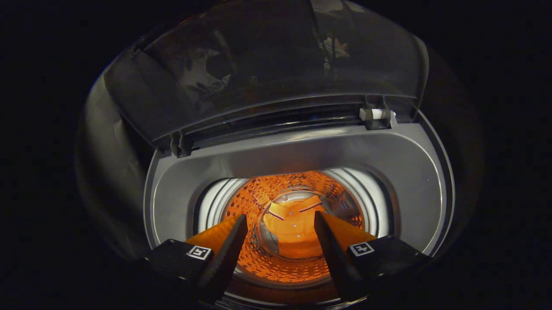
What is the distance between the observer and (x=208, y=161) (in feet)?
0.527

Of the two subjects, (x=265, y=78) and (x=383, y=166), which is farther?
(x=383, y=166)

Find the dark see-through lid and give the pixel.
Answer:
[267,64]

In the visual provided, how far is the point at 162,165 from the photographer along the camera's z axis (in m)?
0.163

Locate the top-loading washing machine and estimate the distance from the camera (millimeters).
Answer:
[402,173], 116 millimeters

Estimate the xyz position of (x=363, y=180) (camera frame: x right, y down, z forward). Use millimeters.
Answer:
(126, 42, 174)

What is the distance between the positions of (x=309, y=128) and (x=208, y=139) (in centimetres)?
12.1

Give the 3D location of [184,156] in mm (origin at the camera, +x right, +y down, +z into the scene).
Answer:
(-118, 0, 158)

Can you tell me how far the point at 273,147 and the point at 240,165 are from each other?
2.23 inches

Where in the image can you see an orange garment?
(295,235)

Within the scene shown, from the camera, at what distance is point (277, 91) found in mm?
116

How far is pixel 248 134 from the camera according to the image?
0.493ft

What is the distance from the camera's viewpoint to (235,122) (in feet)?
0.486

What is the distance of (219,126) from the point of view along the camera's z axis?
0.151 metres

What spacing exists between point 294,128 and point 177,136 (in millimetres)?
149

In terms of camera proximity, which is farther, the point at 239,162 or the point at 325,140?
the point at 239,162

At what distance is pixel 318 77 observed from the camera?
0.101 metres

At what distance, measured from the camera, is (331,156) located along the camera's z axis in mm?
149

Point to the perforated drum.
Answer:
(252, 201)

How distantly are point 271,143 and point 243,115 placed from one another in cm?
4.5

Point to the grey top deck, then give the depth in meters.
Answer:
(302, 151), 0.143 meters
